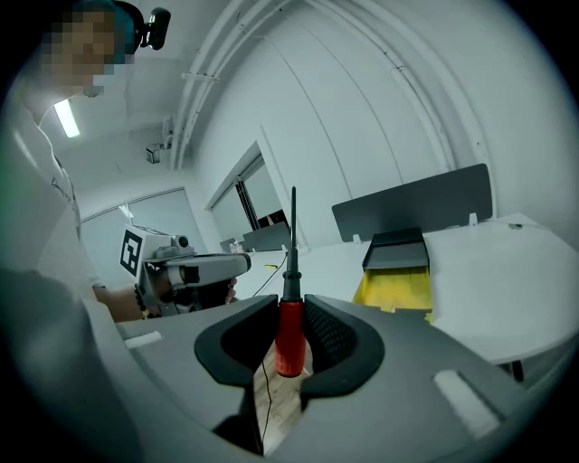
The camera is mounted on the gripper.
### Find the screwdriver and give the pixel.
288,337

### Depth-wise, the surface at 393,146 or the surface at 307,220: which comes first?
the surface at 393,146

